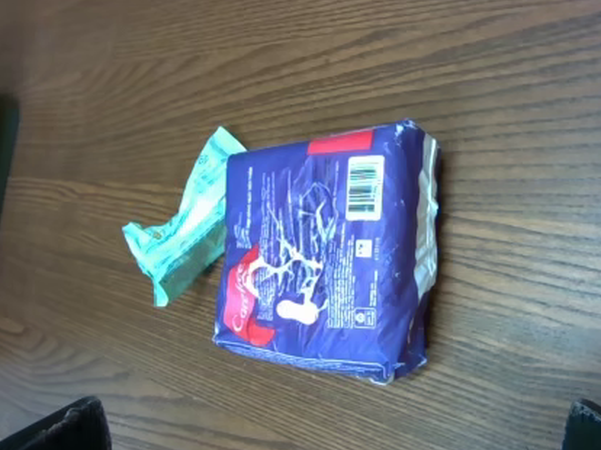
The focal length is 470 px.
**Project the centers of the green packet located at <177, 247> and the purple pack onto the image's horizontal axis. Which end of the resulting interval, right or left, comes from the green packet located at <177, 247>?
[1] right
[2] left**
[2]

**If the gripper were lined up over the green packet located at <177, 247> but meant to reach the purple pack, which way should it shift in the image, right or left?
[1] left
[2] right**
[2]

